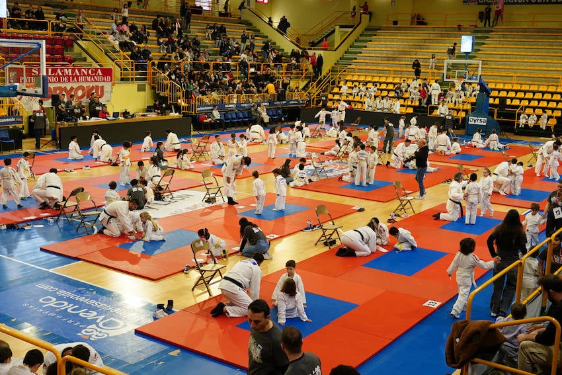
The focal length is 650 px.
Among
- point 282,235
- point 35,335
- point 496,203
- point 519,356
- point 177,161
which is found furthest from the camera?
point 177,161

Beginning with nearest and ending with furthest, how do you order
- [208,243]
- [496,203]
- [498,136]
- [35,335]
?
[35,335] < [208,243] < [496,203] < [498,136]

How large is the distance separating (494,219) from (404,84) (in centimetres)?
2343

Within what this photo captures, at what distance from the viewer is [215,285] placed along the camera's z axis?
41.3 ft

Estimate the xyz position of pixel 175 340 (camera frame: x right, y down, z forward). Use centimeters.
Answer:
(-164, 238, 1002)

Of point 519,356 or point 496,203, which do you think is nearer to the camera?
point 519,356

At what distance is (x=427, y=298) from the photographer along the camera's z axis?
12129 mm

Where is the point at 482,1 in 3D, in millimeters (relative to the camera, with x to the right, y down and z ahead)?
(14327, -13204, 46574)

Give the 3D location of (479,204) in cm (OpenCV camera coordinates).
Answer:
(574, 50, 1898)

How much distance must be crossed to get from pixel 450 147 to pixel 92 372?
24443 mm

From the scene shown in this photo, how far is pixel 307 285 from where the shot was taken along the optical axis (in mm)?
12639

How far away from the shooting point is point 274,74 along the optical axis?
4382 cm

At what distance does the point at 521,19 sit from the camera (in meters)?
45.9

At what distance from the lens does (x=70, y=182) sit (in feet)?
68.6

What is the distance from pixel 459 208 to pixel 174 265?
857cm

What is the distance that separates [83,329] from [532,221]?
942 cm

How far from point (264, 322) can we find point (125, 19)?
115 ft

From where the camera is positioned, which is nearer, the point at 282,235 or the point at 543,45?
the point at 282,235

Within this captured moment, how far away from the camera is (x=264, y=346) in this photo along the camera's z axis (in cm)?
646

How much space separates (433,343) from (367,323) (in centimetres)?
112

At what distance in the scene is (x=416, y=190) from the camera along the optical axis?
22.1 m

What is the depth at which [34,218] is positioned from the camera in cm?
1667

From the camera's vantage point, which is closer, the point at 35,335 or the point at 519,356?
the point at 519,356
